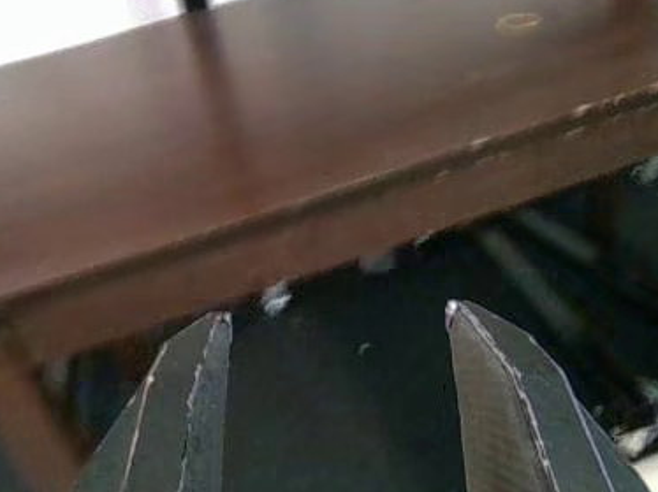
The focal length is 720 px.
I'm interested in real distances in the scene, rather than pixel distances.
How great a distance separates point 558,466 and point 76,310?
1.391 ft

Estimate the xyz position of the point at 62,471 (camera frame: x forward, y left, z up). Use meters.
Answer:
(0.529, 0.201, -0.170)

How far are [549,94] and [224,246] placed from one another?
0.250 metres

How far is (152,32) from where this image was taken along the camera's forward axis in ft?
2.876

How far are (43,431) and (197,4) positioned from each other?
67.5cm

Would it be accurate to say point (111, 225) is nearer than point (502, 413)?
No

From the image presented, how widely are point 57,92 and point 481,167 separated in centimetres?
51.7

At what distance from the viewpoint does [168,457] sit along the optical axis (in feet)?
0.243

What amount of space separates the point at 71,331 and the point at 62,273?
45mm

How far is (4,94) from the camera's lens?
31.61 inches

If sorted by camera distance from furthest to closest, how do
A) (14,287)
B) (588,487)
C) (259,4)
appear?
(259,4), (14,287), (588,487)

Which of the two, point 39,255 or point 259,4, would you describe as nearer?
point 39,255

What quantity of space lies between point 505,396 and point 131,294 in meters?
0.403

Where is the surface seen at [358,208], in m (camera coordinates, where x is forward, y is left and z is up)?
(0.471, -0.018, 0.025)

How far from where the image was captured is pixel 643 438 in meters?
0.959

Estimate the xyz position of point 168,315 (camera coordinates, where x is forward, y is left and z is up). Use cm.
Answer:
(47.6, 10.9, -4.6)

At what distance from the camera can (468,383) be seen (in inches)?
4.00

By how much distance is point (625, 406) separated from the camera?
3.157 ft

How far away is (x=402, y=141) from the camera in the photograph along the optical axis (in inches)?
19.47

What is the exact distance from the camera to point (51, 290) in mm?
442

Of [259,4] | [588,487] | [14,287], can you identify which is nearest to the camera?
[588,487]

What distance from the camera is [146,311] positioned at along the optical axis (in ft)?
1.543
